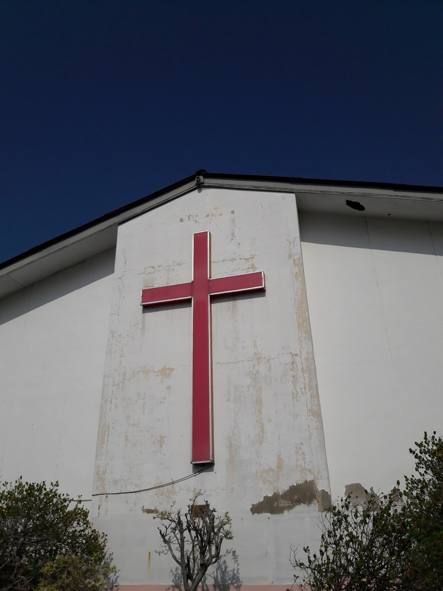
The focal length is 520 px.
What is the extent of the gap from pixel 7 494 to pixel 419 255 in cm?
688

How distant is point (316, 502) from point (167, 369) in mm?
2827

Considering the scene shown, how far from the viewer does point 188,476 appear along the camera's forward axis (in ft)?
22.5

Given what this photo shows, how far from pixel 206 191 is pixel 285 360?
3.66 m

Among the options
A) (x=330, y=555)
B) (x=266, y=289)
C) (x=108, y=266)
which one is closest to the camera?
(x=330, y=555)

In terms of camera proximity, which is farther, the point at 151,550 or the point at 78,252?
the point at 78,252

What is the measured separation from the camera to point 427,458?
607cm

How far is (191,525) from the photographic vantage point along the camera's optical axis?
6.11 m

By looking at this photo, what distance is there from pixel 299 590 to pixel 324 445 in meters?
1.65

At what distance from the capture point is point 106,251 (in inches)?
403

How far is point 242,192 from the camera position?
894cm

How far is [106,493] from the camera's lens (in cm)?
706

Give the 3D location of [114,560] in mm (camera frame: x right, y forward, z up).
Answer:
(-1394, 6699, -3447)

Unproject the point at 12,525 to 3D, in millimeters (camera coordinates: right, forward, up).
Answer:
(-2501, 6168, -2752)

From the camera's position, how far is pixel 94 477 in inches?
285

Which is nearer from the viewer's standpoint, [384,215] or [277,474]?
[277,474]

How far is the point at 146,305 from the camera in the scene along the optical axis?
27.4 feet

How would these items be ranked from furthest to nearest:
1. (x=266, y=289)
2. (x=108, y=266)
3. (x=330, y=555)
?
(x=108, y=266)
(x=266, y=289)
(x=330, y=555)

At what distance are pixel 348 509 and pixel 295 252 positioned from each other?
12.8ft

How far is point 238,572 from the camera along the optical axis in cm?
619

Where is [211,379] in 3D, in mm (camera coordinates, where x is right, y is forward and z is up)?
(-138, 7395, -1204)

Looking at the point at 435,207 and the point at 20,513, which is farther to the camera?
the point at 435,207

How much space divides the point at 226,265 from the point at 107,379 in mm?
2579
